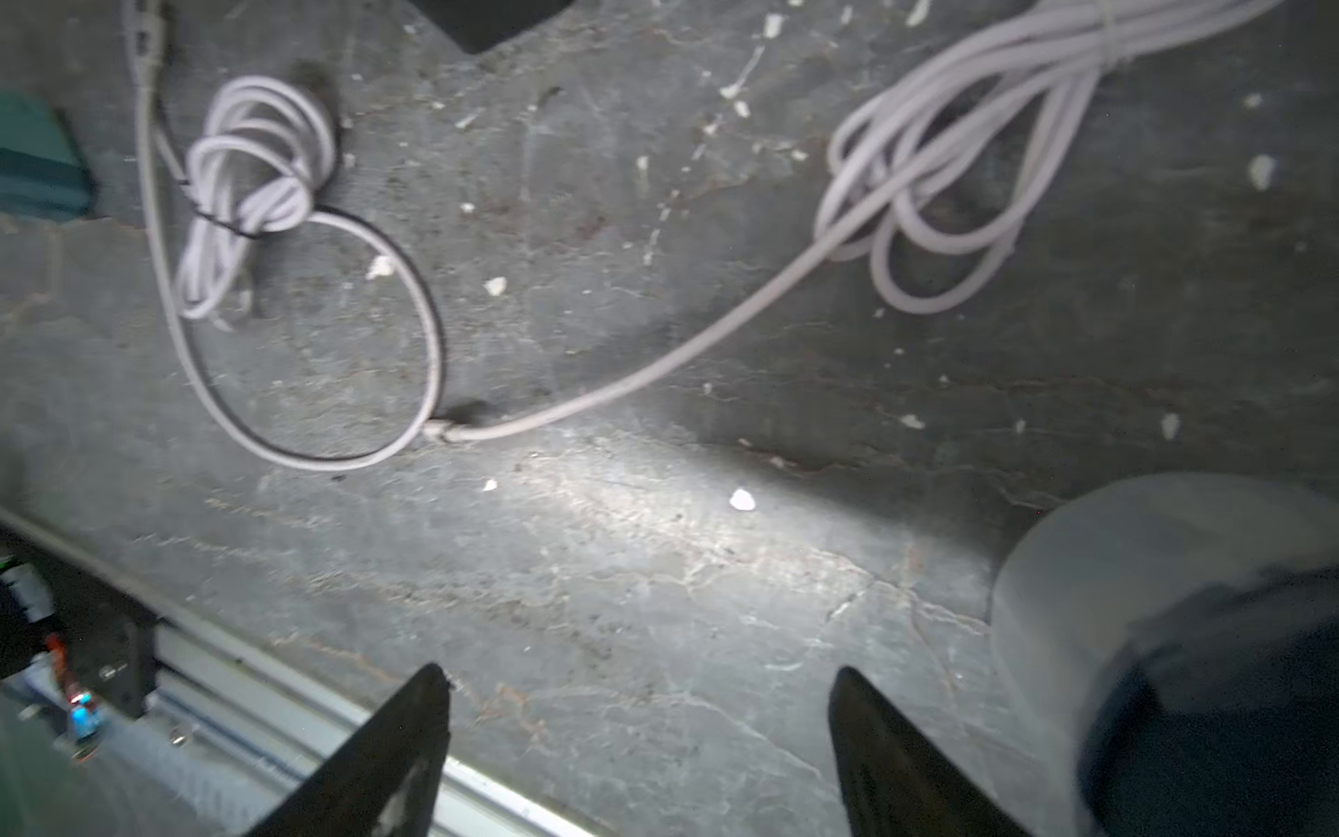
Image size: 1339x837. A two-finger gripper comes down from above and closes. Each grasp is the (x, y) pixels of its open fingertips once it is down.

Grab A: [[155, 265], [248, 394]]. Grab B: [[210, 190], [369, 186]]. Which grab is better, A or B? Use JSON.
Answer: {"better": "B", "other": "misses"}

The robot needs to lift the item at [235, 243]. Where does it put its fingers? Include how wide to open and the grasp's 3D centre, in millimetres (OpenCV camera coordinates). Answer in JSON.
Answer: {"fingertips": [[257, 44], [342, 266]], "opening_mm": 79, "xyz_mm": [-128, -91, 174]}

